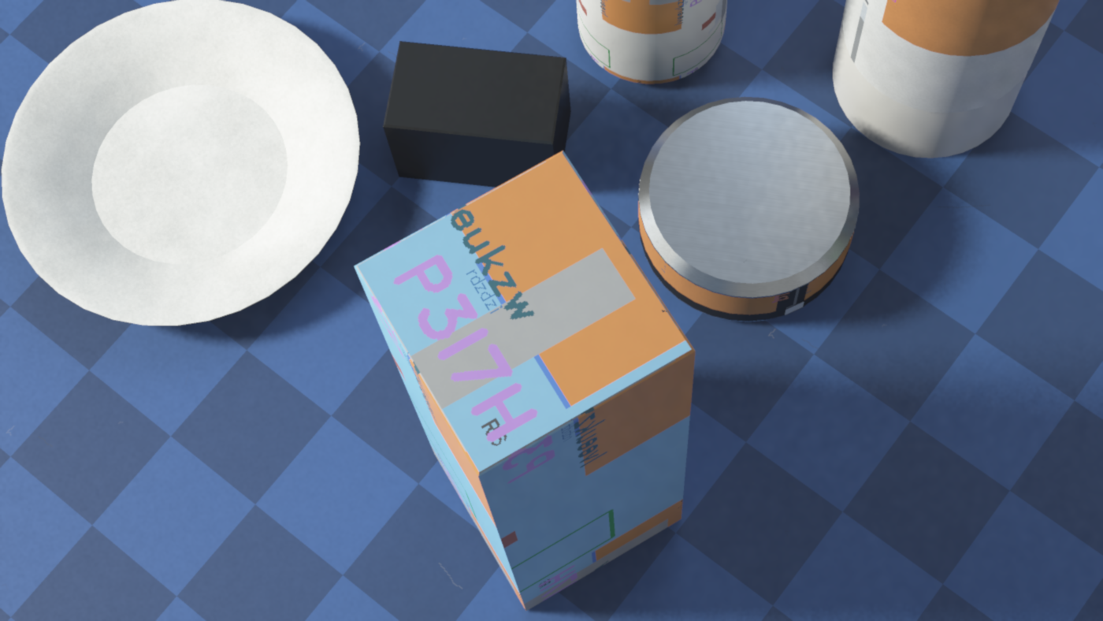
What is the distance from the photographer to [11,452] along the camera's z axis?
0.664 metres

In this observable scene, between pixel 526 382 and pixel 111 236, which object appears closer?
pixel 526 382

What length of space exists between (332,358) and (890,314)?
0.726ft

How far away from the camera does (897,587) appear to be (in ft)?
2.058

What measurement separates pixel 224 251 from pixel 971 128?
0.993 ft

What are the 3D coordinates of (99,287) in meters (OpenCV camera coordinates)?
(-0.179, -0.009, 0.670)

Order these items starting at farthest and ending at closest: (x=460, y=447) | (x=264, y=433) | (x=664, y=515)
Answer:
(x=264, y=433)
(x=664, y=515)
(x=460, y=447)

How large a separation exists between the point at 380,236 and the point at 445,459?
13.4cm

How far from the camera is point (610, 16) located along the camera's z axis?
659 millimetres

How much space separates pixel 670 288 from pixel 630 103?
88 mm

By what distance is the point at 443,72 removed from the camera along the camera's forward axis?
0.660 m

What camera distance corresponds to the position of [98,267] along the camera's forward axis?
677 mm

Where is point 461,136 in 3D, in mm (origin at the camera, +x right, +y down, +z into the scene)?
(-35, -67, 652)

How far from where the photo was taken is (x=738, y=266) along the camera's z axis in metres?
0.638

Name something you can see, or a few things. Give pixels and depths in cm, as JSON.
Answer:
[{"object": "plate", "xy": [180, 162], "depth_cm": 70.1}, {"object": "can", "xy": [747, 208], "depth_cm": 64.6}]

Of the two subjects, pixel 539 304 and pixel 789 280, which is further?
pixel 789 280

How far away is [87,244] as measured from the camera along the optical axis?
2.242 feet

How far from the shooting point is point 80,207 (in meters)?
0.692
